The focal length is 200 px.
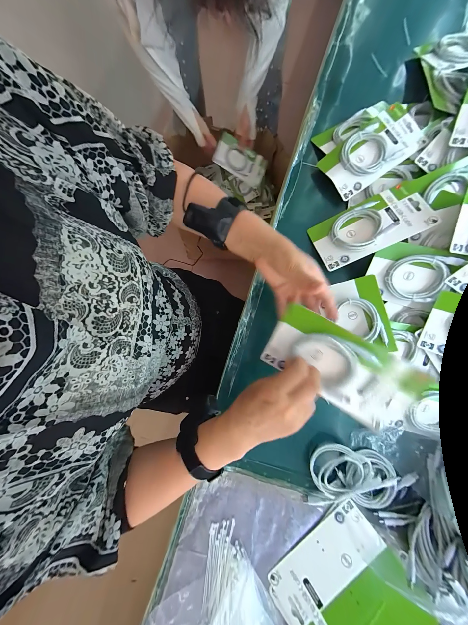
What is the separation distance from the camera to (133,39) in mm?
507

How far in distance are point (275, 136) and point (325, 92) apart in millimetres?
405

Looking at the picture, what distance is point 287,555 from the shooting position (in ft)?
1.070

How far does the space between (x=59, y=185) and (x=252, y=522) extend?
1.679 ft

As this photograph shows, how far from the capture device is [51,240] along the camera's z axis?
0.511 feet

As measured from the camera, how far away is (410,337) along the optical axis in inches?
13.47

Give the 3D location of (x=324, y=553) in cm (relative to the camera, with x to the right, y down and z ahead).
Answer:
(14.4, 38.4, 31.9)

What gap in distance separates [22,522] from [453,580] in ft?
1.626

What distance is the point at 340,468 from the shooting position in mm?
350

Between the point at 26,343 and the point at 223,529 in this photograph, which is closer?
the point at 26,343

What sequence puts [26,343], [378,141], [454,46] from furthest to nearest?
1. [454,46]
2. [378,141]
3. [26,343]

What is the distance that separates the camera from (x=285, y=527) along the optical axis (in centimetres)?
32.9

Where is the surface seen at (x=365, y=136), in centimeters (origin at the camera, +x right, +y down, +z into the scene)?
(24.8, -33.2, 37.8)

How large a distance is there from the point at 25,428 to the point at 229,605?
1.338 feet

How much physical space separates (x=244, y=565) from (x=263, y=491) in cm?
10.3

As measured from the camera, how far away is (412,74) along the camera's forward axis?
469mm

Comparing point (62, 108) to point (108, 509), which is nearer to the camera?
point (62, 108)

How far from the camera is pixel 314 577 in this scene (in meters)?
0.312

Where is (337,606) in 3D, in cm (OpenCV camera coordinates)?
(15.5, 43.8, 29.9)

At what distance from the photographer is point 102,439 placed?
206 millimetres

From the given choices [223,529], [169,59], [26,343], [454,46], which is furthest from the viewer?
[169,59]

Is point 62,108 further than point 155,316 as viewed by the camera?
No

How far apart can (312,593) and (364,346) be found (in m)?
0.393
